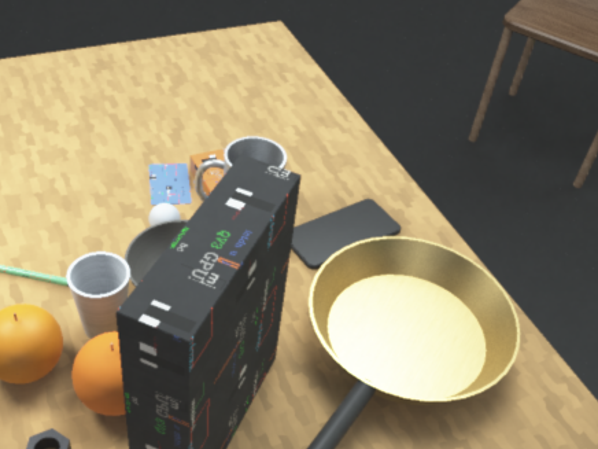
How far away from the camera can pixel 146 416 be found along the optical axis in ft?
1.99

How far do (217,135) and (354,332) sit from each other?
1.341 feet

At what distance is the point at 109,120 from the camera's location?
44.51 inches

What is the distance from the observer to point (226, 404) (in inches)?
27.10

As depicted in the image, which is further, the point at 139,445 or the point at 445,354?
the point at 445,354

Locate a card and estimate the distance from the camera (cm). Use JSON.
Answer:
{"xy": [169, 184], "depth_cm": 103.7}

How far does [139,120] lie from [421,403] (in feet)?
2.01

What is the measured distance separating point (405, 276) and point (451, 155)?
168.8cm

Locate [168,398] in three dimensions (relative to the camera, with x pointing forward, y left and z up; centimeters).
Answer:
(57.4, 10.0, -13.4)

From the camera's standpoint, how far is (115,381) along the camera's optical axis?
0.72 m

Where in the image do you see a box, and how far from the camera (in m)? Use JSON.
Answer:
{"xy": [205, 331], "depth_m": 0.541}

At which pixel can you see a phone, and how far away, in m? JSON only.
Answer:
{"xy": [340, 231], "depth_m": 0.995}

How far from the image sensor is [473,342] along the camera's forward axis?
0.89m

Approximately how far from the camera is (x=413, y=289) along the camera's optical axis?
3.080ft

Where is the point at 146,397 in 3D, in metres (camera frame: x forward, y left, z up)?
(0.586, 0.120, -0.135)

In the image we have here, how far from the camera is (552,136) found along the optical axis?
2.71 meters

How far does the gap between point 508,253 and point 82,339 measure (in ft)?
5.43

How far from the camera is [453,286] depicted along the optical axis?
93.9 cm

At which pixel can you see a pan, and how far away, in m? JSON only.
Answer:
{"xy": [403, 334], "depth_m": 0.884}
